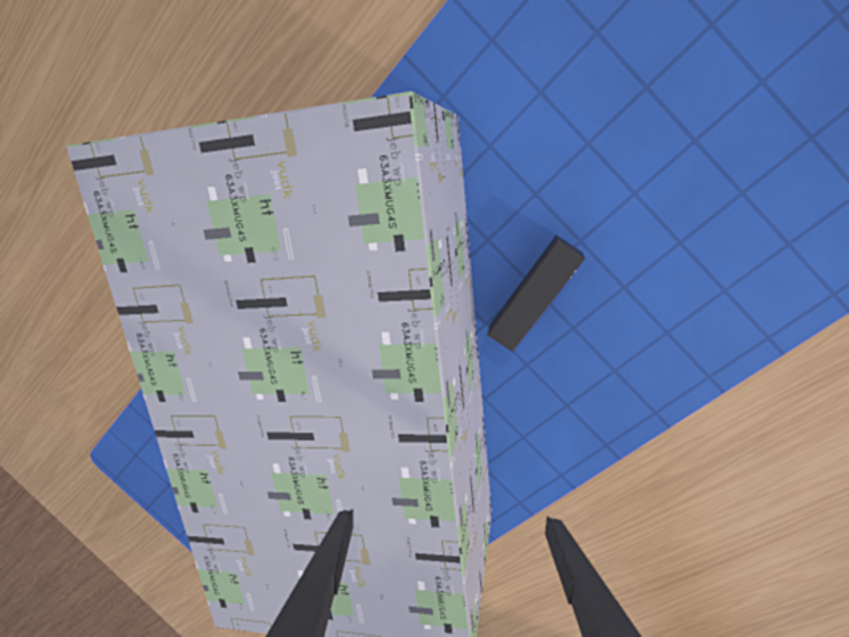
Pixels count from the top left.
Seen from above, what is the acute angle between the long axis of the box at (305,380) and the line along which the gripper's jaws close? 82°
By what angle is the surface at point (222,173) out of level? 0°
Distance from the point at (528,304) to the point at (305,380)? 11 centimetres
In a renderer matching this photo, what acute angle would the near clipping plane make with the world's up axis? 68°
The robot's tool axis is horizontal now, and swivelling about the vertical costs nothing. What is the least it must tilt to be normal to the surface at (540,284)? 90°
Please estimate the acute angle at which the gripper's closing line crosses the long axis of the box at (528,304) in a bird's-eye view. 60°
